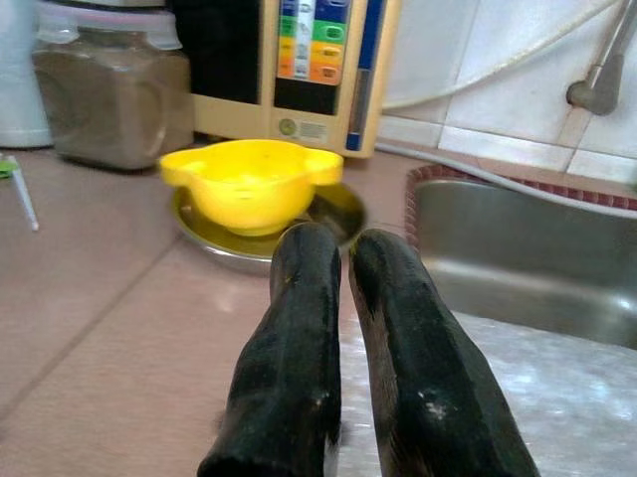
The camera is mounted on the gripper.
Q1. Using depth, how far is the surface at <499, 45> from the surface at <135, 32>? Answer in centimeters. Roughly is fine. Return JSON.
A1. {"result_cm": 43}

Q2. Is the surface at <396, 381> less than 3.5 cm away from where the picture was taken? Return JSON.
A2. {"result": false}

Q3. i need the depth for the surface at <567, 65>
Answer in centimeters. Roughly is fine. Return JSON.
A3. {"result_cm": 51}

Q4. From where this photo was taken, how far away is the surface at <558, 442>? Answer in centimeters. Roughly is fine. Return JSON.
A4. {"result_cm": 18}

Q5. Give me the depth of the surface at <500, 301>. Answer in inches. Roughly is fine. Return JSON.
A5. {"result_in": 21}

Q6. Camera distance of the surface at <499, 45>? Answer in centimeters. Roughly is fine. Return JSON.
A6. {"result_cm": 51}

